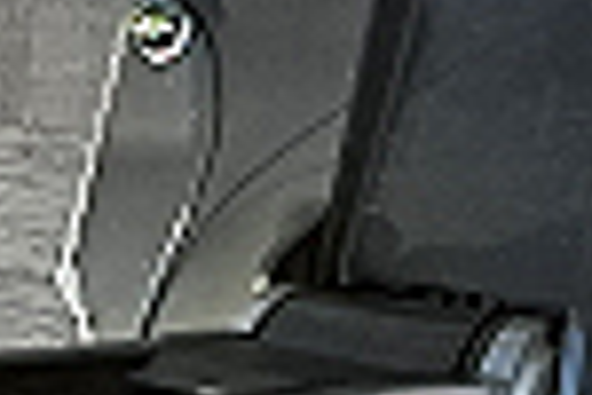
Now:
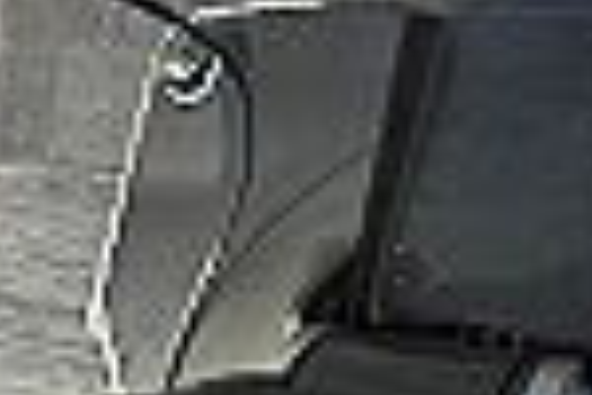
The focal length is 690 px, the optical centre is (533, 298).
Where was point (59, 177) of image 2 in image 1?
[34, 143]
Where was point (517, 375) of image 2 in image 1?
[480, 334]
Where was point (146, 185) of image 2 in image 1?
[115, 147]
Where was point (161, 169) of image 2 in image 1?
[131, 131]
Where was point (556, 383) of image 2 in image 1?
[518, 343]
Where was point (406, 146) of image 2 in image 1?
[379, 108]
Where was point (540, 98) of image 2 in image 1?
[514, 62]
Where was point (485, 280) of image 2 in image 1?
[456, 243]
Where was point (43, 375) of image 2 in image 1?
[19, 342]
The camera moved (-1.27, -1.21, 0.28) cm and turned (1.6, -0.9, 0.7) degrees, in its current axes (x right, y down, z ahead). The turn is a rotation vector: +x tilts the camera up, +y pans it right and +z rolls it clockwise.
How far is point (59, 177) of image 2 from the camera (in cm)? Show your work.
In image 1: (34, 143)
Lens distortion: small
With the camera's turn undone = (34, 143) rotated by (-1.6, 0.9, -0.7) degrees = (51, 171)
Parallax in x = 51 - 59 = -8 px, too small to triangulate
Estimated depth ≈ 96.6 cm
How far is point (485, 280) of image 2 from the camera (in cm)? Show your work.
In image 1: (456, 243)
Lens distortion: small
With the camera's turn undone = (456, 243) rotated by (-1.6, 0.9, -0.7) degrees = (467, 263)
Parallax in x = 467 - 485 = -18 px
Pixels from centre = 467 - 533 = -66 px
Depth = (focal length · move right - pixels from centre · move ahead) / parallax = (690 · (-1.27) - (-66) · 0.28) / (-18) = (-876.3 - (-18.48)) / (-18) = -857.82 / (-18) = 47.7 cm
